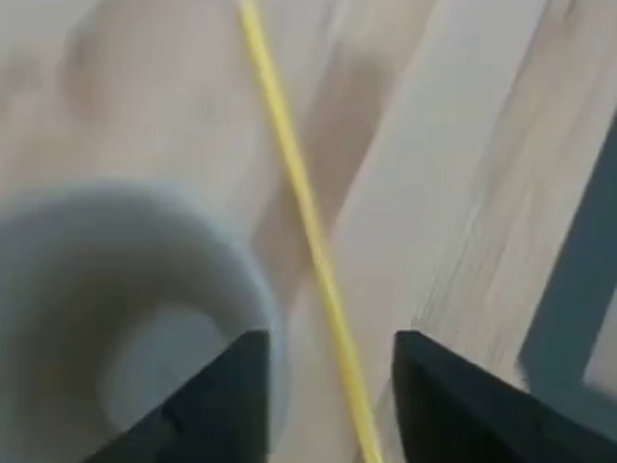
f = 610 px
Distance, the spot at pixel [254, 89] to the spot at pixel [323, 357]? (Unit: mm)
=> The distance is about 115 millimeters.
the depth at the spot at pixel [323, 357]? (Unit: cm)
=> 23 centimeters or so.
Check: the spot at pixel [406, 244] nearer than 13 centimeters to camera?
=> no
